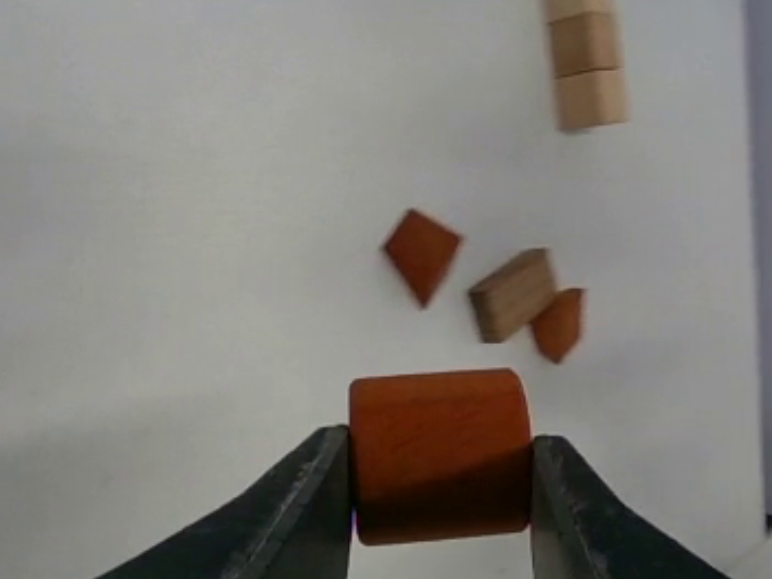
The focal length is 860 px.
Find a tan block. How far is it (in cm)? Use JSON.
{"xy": [515, 293], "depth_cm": 44.6}
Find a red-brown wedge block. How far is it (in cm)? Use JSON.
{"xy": [443, 439], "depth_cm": 13.7}
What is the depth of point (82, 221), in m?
0.282
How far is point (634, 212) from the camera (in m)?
0.571
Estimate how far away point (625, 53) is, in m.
0.558
